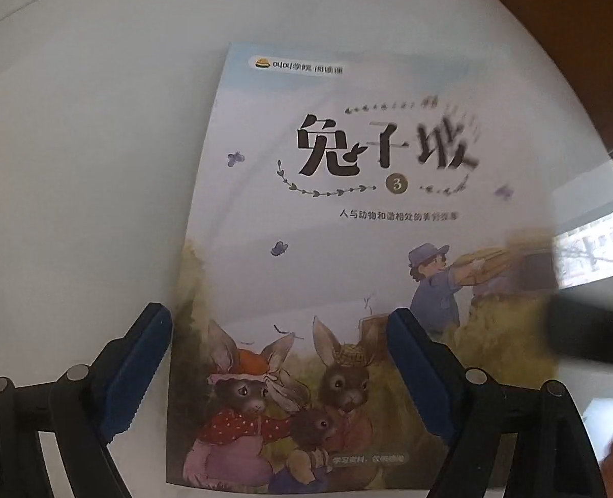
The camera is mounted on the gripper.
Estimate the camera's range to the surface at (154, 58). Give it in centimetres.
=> 14.7 centimetres
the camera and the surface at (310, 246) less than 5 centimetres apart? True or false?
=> false
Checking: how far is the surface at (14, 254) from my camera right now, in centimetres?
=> 10.4 centimetres
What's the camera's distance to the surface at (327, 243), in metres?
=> 0.138 metres
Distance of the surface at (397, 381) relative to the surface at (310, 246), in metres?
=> 0.074 metres
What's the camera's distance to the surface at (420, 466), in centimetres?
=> 11.9 centimetres
